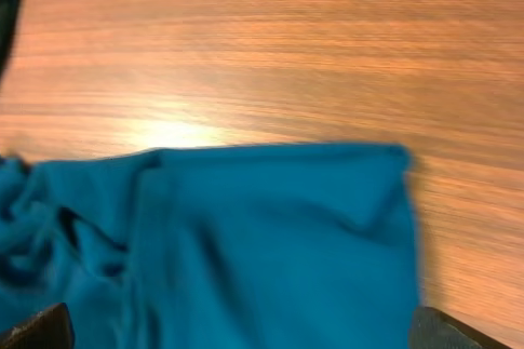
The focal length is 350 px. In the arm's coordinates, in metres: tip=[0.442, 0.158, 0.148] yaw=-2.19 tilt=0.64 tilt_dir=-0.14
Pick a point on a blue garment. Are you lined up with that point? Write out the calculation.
Blue garment: at (222, 255)
Spot straight below the gripper: (319, 274)
Gap right in the image ~ -0.071 m
Gap up in the image ~ 0.011 m
Image right, in the arm's axes = (cos(yaw), sin(yaw)) = (cos(-2.19), sin(-2.19)) = (-0.580, -0.814)
Image up, in the arm's axes = (-sin(yaw), cos(yaw)) = (0.814, -0.580)
Move = gap right * image right + gap up * image up = -0.071 * (-0.580, -0.814) + 0.011 * (0.814, -0.580) = (0.050, 0.051) m
Target = tip + move = (0.442, 0.158) + (0.050, 0.051) = (0.492, 0.209) m
Distance to move = sqrt(0.050**2 + 0.051**2) = 0.071 m
Lined up (within 0.02 m)? 0.071 >= 0.02, so no
